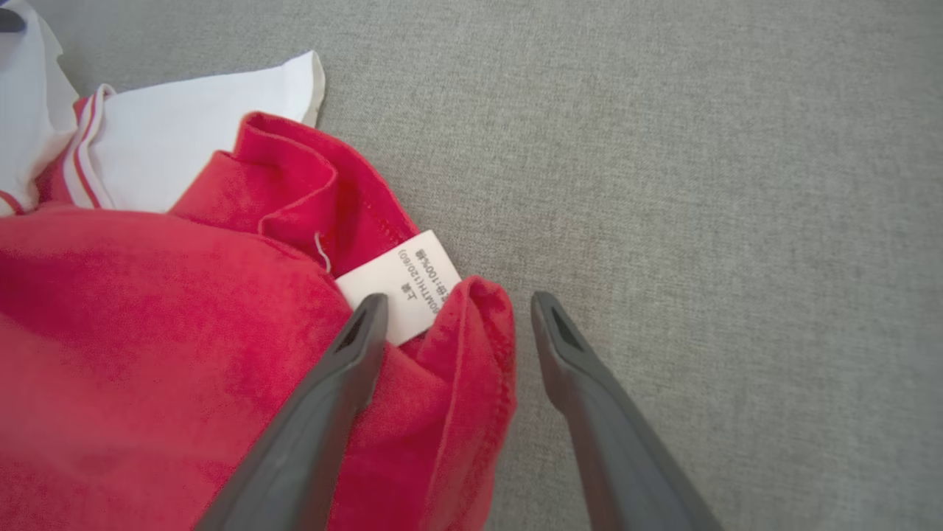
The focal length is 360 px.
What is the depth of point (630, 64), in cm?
14.5
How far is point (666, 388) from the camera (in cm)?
10.9
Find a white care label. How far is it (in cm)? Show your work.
Position in the image: (402, 283)
Endpoints: (384, 253), (426, 330)
Apparent span = √((426 − 384)² + (330 − 253)²) = 88 px
Real span ≈ 2.5 cm
Distance = focal length × real span ÷ apparent span = 360 × 2.5 ÷ 88 = 10.2 cm
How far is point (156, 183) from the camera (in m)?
0.149
